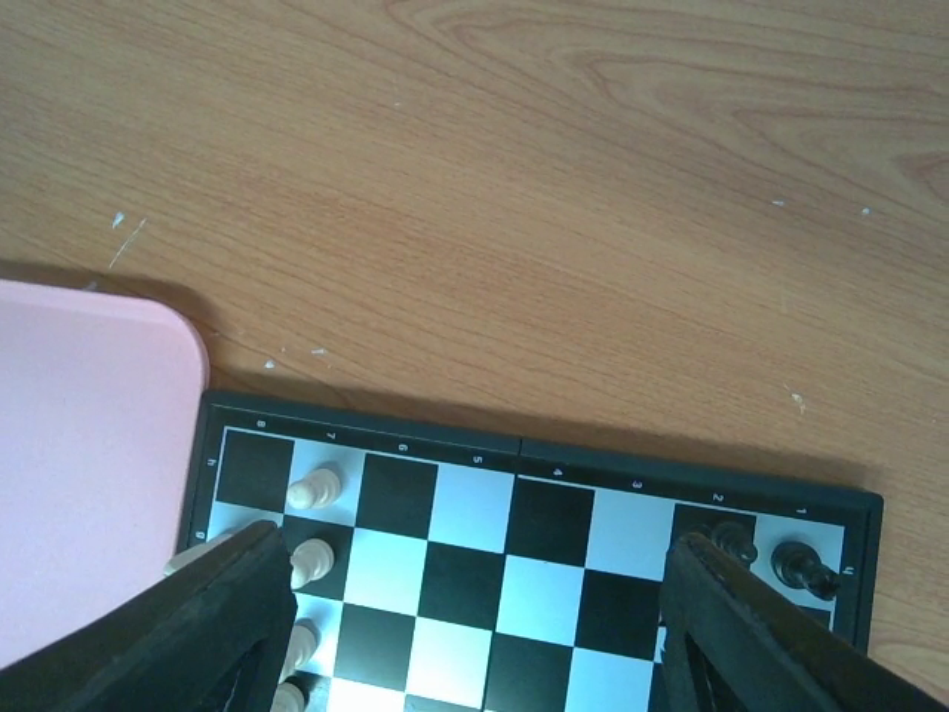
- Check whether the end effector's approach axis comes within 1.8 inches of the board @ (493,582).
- No
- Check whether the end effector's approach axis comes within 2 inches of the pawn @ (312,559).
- No
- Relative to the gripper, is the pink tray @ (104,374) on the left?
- Yes
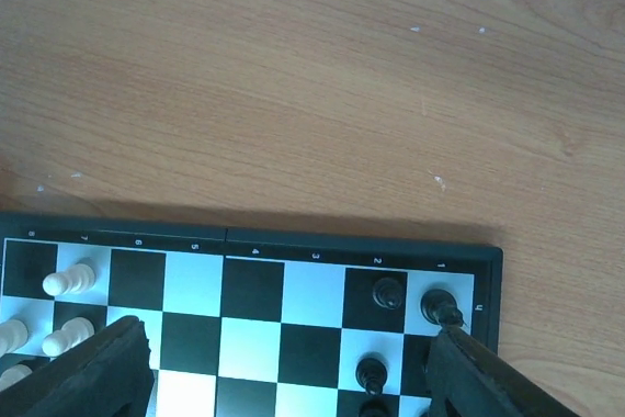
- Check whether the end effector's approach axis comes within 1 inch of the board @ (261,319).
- No
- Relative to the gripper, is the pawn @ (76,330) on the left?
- Yes
